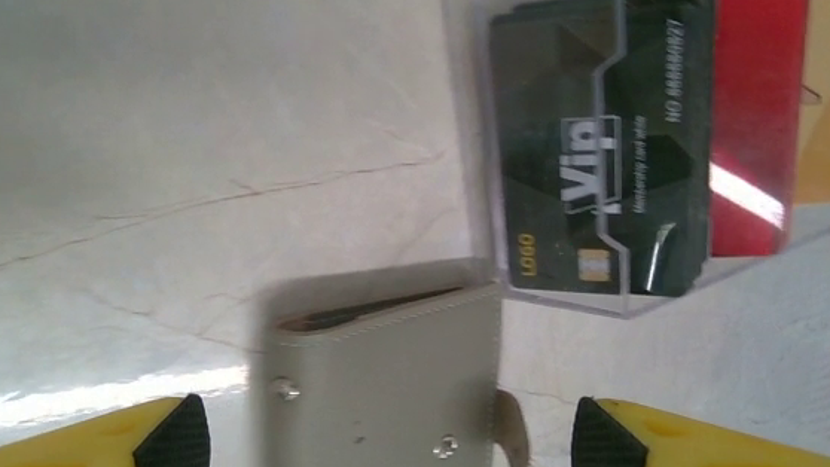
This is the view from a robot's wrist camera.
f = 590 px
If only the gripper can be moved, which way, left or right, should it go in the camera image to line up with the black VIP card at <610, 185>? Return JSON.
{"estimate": "right"}

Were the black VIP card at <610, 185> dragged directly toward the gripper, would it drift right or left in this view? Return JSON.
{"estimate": "left"}

